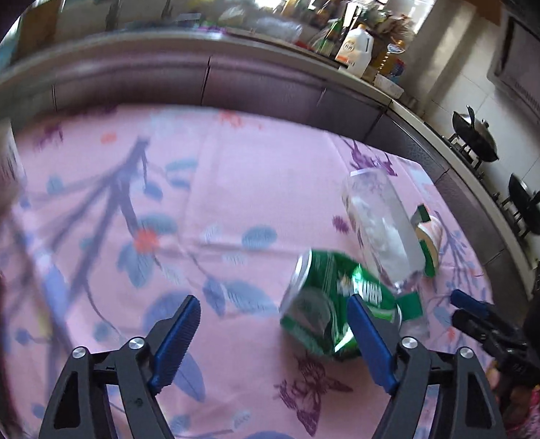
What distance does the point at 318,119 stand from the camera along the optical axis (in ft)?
2.416

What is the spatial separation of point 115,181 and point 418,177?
0.676 metres

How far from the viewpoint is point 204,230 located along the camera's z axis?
0.684 feet

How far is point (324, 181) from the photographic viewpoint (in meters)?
0.328

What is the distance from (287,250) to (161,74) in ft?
1.569

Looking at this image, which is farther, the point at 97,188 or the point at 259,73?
the point at 259,73

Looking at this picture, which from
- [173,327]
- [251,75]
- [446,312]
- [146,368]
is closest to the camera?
[146,368]

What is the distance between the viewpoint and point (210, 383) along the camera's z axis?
0.422 feet

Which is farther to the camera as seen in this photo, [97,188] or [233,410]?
[97,188]

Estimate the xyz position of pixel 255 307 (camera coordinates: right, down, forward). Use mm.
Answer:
(-13, 75, 178)

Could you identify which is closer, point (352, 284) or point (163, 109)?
point (352, 284)

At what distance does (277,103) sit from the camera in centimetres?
61.2

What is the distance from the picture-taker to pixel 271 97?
1.923ft

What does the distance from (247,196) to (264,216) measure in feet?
0.108

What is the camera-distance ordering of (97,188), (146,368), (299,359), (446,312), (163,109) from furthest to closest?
(163,109) → (446,312) → (97,188) → (299,359) → (146,368)

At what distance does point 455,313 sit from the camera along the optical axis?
0.131 m

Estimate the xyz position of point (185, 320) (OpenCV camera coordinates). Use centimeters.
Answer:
(-4.1, 4.8, 9.3)

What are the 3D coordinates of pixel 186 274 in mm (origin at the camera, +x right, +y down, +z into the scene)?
(-71, 46, 176)

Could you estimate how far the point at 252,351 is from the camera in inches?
6.08

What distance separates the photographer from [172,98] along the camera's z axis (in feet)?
1.466

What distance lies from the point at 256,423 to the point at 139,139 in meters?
0.359

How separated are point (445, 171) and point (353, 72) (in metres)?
0.570

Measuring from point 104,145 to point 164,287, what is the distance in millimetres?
238
